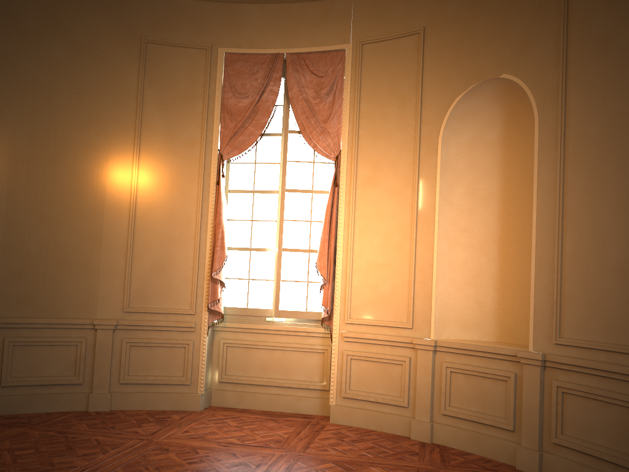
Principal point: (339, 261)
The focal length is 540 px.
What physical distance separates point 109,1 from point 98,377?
3.77m

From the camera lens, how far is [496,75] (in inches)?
181

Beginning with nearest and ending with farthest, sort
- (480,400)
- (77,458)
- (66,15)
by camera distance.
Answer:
1. (77,458)
2. (480,400)
3. (66,15)

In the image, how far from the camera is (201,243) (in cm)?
561

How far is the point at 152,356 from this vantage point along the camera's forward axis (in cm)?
550

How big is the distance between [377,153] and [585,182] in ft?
6.68

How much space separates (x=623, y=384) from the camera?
3499 millimetres

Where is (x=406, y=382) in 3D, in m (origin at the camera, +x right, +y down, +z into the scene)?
(0.60, 1.10, 4.93)

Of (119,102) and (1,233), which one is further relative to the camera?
(119,102)

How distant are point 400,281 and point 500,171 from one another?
1362mm

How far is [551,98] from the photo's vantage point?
13.7 feet

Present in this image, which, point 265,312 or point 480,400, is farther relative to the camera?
point 265,312

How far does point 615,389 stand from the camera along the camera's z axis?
3.55 m

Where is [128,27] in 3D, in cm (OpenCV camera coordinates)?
(-216, -238, 557)

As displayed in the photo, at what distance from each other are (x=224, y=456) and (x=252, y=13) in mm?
4407

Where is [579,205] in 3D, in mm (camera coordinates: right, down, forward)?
(1716, -398, 3897)

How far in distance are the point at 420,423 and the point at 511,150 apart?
2.57 meters

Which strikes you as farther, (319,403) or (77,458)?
(319,403)

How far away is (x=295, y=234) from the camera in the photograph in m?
5.67

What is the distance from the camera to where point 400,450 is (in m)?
4.47

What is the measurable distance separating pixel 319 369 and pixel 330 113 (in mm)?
2616

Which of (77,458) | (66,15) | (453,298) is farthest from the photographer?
(66,15)

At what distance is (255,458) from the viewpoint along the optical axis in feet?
13.4
